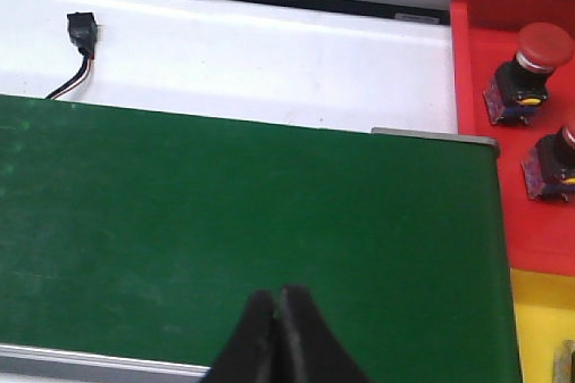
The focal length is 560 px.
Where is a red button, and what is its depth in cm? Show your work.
Pixel: (546, 44)
Endpoints: (519, 44), (573, 44)
Apparent size = 573 - 519 = 54 px
True size ≈ 3.4 cm
Distance = focal length · true size / apparent size = 560 · 3.4 / 54 = 35.3 cm
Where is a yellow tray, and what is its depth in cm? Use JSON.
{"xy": [558, 307], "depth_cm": 35.8}
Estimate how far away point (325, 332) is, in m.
0.093
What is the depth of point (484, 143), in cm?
33.9
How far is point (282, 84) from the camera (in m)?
0.445
